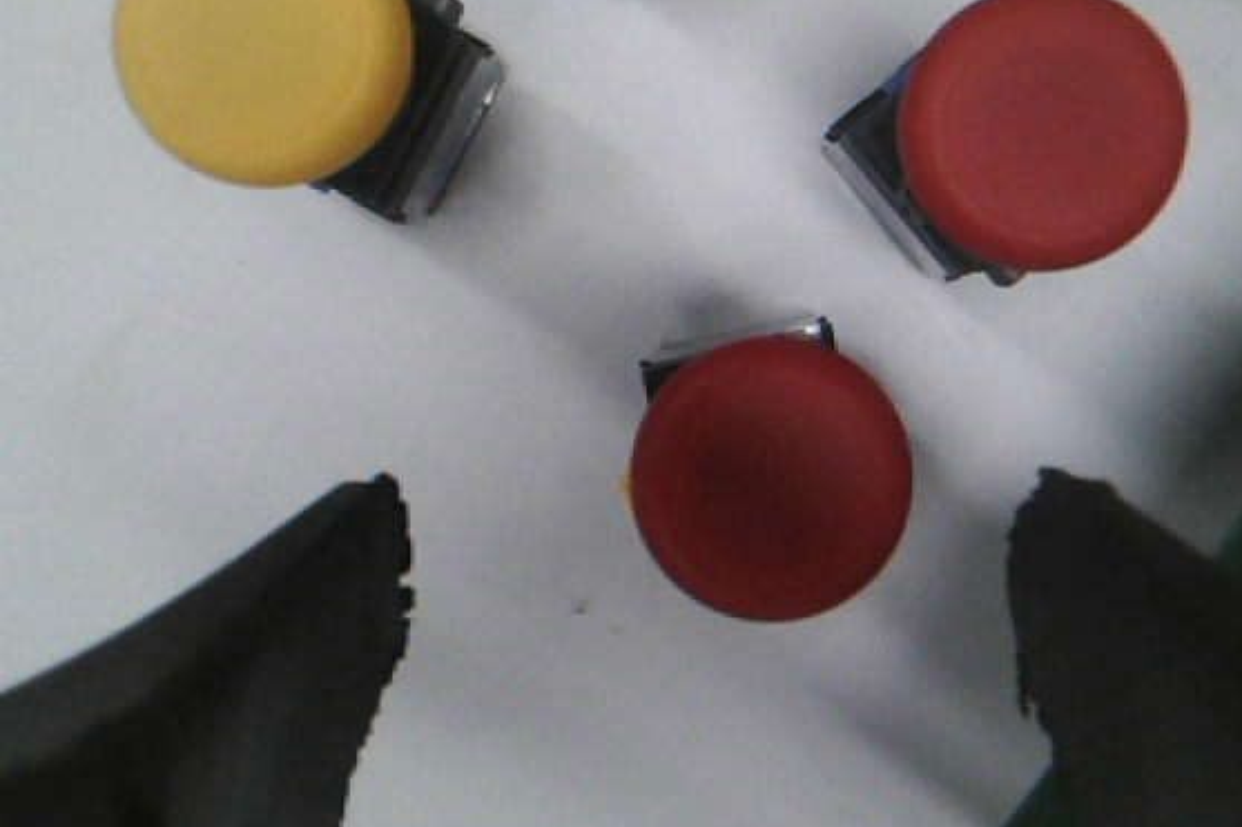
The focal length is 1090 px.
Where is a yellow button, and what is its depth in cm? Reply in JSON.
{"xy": [259, 16], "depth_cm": 14.2}
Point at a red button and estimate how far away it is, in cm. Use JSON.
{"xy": [770, 466], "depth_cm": 14.6}
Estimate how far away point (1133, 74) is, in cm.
14.5
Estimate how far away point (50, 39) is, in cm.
21.6
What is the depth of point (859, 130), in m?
0.188
